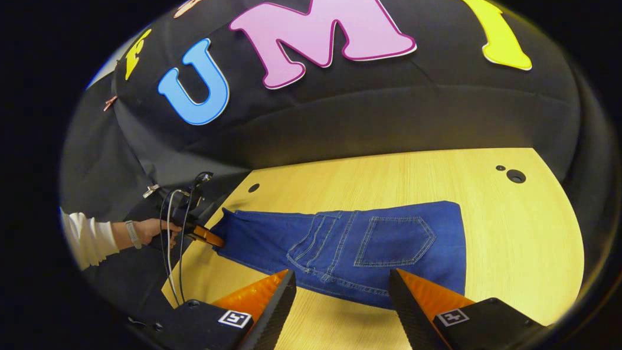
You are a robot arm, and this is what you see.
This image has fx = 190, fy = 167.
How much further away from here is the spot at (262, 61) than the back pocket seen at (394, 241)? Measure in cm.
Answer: about 13.1cm
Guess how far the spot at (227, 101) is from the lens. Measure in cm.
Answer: about 51.4cm
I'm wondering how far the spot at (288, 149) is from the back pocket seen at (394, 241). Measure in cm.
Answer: about 49.0cm
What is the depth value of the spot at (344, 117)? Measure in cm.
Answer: about 47.6cm
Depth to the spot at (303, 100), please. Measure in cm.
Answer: about 47.0cm
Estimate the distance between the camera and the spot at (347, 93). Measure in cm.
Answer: about 41.6cm
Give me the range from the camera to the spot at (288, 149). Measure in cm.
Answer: about 64.6cm
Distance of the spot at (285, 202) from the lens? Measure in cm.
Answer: about 56.2cm
